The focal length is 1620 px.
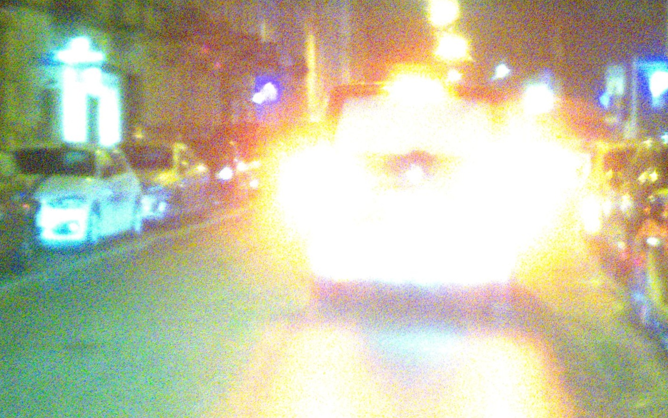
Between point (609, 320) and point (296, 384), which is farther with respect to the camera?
point (609, 320)

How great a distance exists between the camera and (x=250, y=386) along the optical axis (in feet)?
31.4

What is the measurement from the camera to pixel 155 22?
43.0 m

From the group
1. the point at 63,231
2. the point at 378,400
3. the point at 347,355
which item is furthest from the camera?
the point at 63,231

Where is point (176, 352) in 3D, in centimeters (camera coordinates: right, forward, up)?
(-108, 1115, -98)

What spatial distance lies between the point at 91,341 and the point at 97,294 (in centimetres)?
325

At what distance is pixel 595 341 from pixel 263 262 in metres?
6.56

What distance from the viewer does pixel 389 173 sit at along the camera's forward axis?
1336 cm

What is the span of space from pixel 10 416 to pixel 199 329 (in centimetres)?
366

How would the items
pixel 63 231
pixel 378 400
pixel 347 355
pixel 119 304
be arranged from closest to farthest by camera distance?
pixel 378 400
pixel 347 355
pixel 119 304
pixel 63 231

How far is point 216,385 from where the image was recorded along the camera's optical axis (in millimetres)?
9544

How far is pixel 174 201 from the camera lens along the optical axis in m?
26.2

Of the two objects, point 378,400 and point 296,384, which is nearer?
point 378,400

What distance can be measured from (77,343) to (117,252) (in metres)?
8.85

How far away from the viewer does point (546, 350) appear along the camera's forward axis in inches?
455

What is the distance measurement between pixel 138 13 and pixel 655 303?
1238 inches

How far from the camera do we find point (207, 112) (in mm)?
55266

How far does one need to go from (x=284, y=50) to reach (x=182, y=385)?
68.4 m

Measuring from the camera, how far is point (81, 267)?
18.1m

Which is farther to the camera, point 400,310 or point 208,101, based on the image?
point 208,101

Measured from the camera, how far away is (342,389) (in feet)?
31.3

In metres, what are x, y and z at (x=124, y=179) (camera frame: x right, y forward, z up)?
(-2.87, 22.32, 0.41)

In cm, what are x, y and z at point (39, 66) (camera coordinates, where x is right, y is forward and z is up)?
(-626, 3452, 302)
